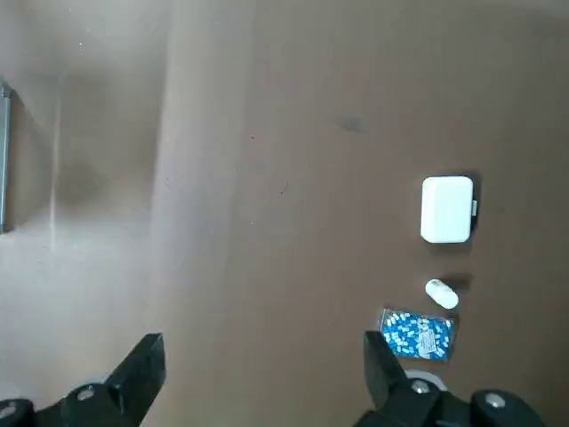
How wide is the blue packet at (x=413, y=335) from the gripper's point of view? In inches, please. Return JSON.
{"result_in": 3.1}

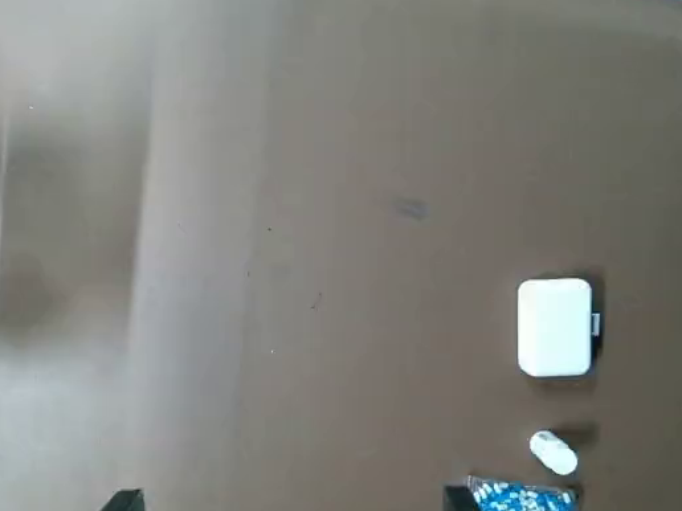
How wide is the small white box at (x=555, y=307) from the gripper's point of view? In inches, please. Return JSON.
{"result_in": 3.0}

